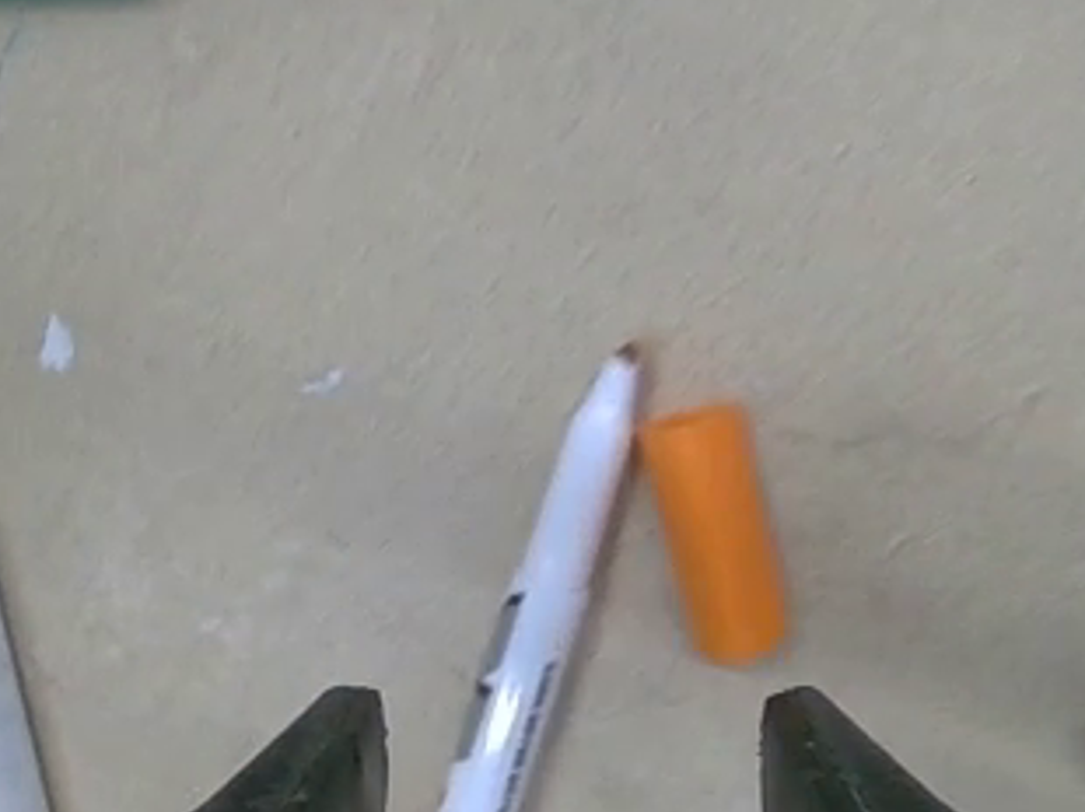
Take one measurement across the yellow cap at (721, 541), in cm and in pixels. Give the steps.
Physical size ~ 3.1 cm
Endpoints: (687, 411), (753, 658)
Size in pixels = sqrt((753 - 687)**2 + (658 - 411)**2) = 256 px
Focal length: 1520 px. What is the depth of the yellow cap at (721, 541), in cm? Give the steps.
Depth = focal length * physical size / size in pixels = 1520 * 3.1 / 256 = 18.4 cm
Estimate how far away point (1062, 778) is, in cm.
19.2
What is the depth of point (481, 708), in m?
0.20
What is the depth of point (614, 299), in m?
0.19
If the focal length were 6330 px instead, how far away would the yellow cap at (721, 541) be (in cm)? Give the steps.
Depth = focal length * physical size / size in pixels = 6330 * 3.1 / 256 = 76.7 cm
